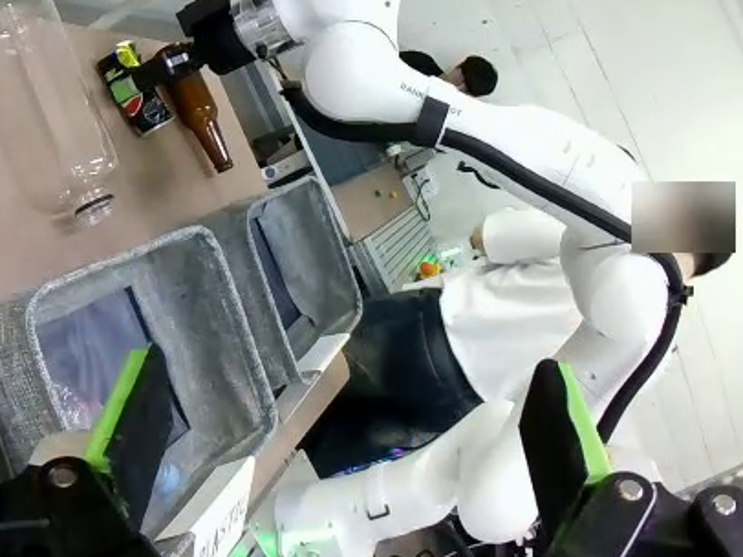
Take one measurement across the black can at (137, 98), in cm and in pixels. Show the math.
Physical span ≈ 10.6 cm
Edge pixels: (112, 53), (155, 130)
Apparent span = sqrt((155 - 112)^2 + (130 - 53)^2) = 88 px
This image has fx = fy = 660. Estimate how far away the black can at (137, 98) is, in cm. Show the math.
Depth = focal length * physical span / apparent span = 660 * 10.6 / 88 = 79.5 cm
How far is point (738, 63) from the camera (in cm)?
241.1
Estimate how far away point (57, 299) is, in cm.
56.4
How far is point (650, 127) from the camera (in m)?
2.62
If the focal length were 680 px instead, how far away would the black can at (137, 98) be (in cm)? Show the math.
Depth = focal length * physical span / apparent span = 680 * 10.6 / 88 = 81.9 cm
